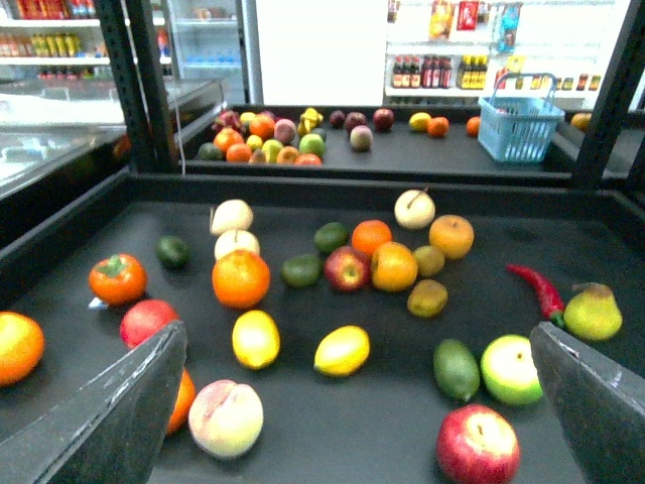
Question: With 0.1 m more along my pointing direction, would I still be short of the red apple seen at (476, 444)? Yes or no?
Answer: Yes.

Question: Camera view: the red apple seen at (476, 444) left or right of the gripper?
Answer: Right.

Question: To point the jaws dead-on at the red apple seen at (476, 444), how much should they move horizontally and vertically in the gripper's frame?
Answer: Right 0.148 m, down 0.307 m.

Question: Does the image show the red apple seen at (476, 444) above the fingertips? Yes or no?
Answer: No.

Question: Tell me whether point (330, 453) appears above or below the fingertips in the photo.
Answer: Below.

